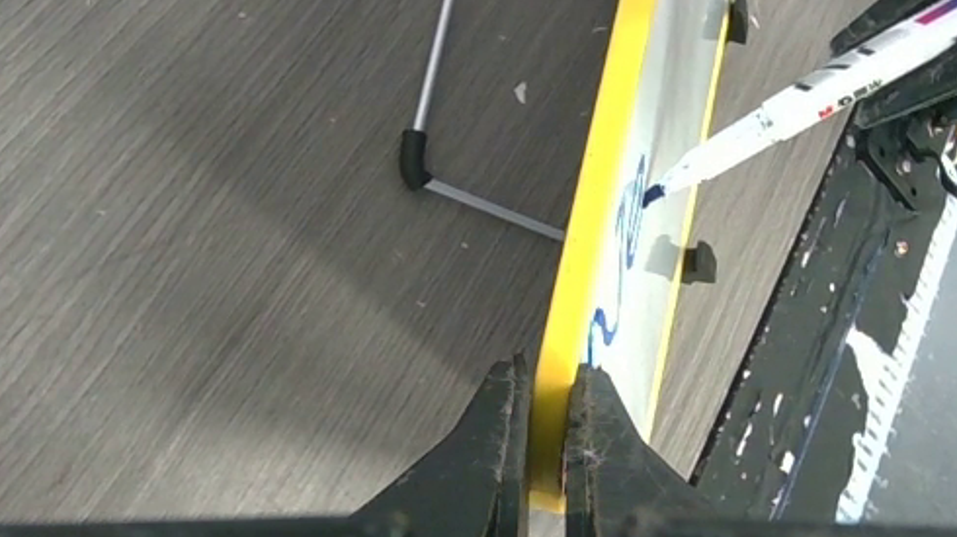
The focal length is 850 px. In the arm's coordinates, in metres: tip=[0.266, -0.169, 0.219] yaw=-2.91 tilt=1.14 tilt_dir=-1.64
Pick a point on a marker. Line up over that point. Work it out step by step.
Marker: at (920, 38)
Going straight down, the gripper lands at: (248, 410)
Offset right in the picture: about 0.074 m
Offset up in the picture: about 0.073 m
Picture right, in the arm's axes = (cos(yaw), sin(yaw)) = (cos(-2.91), sin(-2.91)) = (-0.973, -0.230)
Picture up, in the arm's axes = (-sin(yaw), cos(yaw)) = (0.230, -0.973)
Move = offset right * picture right + offset up * picture up = 0.074 * (-0.973, -0.230) + 0.073 * (0.230, -0.973) = (-0.055, -0.088) m
Target = tip + move = (0.266, -0.169) + (-0.055, -0.088) = (0.211, -0.257) m
Length of the move = sqrt((-0.055)^2 + (-0.088)^2) = 0.104 m
Already lined up (within 0.02 m)? 0.104 >= 0.02, so no
